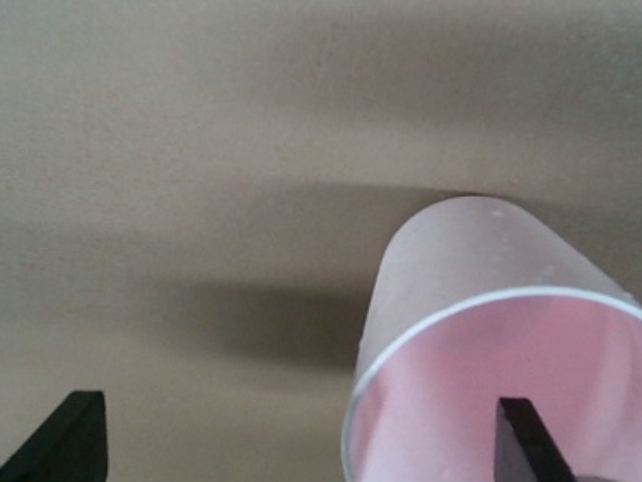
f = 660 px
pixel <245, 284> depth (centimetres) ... 22
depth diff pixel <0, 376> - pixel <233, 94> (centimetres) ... 4
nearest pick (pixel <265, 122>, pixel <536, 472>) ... pixel <536, 472>
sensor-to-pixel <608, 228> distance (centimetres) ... 21
